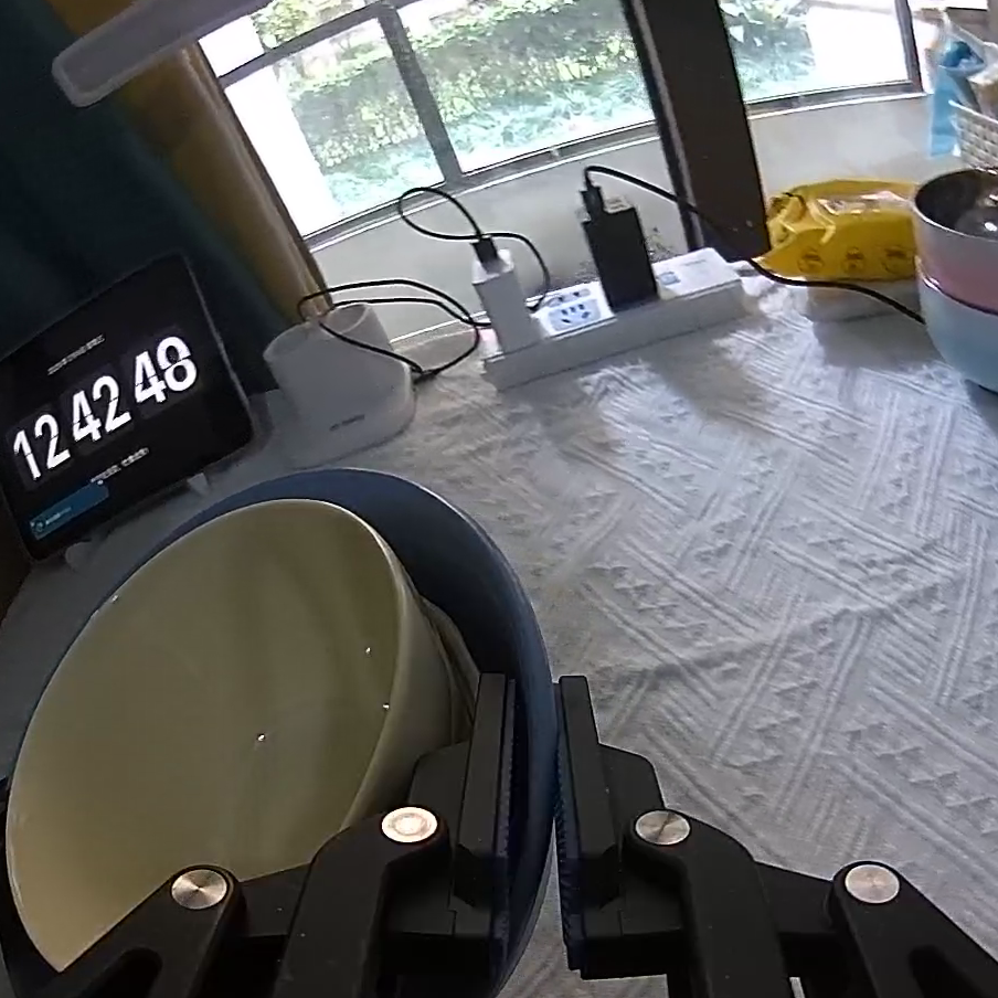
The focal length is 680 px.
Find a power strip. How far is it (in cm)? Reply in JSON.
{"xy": [698, 287], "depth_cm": 43.4}
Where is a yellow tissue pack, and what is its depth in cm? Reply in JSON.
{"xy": [832, 232], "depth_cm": 36.8}
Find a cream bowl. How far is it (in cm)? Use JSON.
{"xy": [256, 696], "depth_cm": 17.1}
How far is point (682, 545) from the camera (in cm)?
31.3
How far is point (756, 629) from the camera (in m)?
0.266
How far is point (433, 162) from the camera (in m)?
1.826
